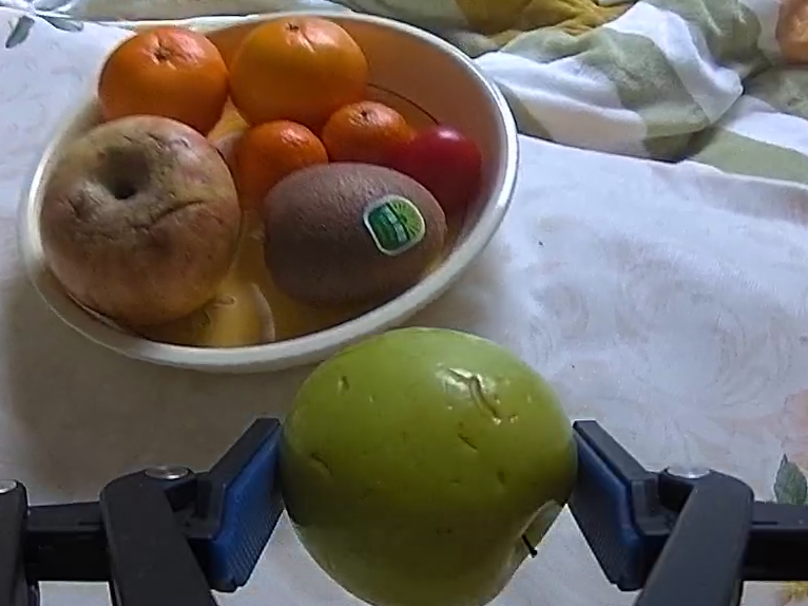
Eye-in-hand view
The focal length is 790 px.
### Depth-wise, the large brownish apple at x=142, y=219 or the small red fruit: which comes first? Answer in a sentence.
The large brownish apple is the nearer one.

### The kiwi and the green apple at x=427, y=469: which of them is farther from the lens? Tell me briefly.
the kiwi

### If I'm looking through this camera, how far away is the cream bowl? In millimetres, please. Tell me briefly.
Roughly 257 mm.

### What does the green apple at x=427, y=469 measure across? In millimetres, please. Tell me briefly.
44 mm or so.

